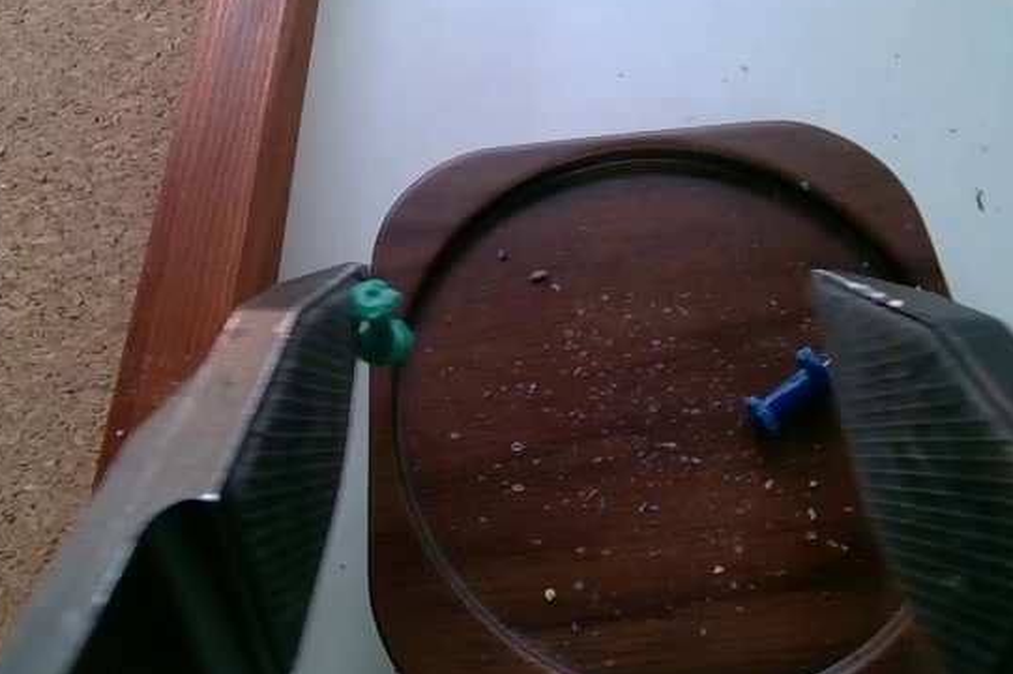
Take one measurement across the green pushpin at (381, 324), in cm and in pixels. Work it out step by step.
True size: about 1.3 cm
Opposite edges: (373, 277), (390, 367)
Apparent size = sqrt((390 - 373)^2 + (367 - 277)^2) = 92 px
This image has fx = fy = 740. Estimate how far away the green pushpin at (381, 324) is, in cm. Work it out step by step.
Distance = focal length * true size / apparent size = 740 * 1.3 / 92 = 10.5 cm
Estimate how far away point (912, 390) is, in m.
0.08
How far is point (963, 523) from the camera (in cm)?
6.9
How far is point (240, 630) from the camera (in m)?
0.06
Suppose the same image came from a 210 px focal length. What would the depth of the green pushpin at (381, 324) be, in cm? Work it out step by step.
Distance = focal length * true size / apparent size = 210 * 1.3 / 92 = 3.0 cm
